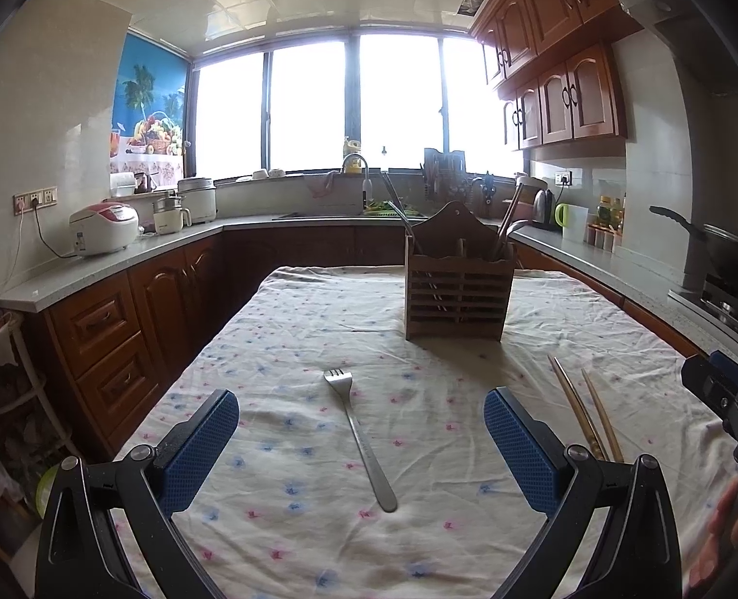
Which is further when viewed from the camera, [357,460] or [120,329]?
[120,329]

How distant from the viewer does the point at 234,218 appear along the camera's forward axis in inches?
73.52

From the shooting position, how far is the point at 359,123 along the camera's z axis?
1.908 metres

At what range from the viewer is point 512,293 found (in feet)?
1.944

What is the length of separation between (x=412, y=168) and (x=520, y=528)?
2.174 meters

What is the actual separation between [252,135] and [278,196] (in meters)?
0.624

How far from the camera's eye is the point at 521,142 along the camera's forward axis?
148.7 cm

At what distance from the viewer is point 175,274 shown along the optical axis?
108.0 centimetres

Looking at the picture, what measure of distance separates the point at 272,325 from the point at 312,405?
0.662 feet

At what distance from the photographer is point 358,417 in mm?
264

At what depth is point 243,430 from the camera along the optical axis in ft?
0.781

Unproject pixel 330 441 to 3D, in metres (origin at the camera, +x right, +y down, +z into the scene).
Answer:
(-0.032, 0.121, 0.235)

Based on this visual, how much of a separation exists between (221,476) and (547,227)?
174.8 centimetres

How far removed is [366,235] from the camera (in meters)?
1.454

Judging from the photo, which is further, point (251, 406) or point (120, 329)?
point (120, 329)

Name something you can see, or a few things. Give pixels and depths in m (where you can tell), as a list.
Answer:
- rice cooker (104,227)
- steel fork (361,437): 0.240 m
- slatted wooden utensil holder (458,287): 0.385 m
- flowered tablecloth (295,335): 0.413 m

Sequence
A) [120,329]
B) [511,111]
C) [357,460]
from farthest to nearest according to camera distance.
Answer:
[511,111]
[120,329]
[357,460]

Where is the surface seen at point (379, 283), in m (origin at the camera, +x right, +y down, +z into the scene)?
(0.023, -0.035, 0.639)
